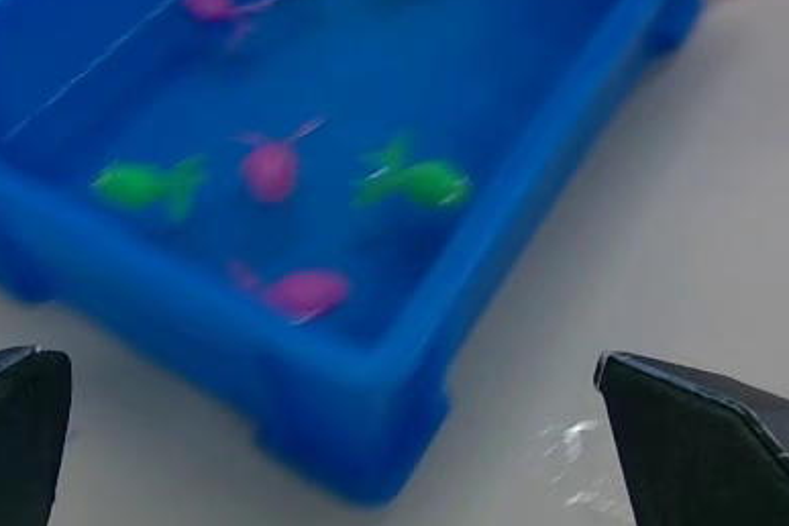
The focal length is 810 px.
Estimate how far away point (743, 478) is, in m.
0.072
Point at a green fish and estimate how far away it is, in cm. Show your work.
Pixel: (127, 184)
Endpoints: (97, 195), (198, 188)
Span in the image = √((198 − 97)² + (195 − 188)²) = 101 px
Physical span ≈ 3.8 cm
Distance from the camera = focal length × physical span / span in the image = 810 × 3.8 / 101 = 30.5 cm
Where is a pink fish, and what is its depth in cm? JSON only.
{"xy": [268, 170], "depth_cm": 29.2}
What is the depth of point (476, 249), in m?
0.201
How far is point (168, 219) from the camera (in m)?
0.294
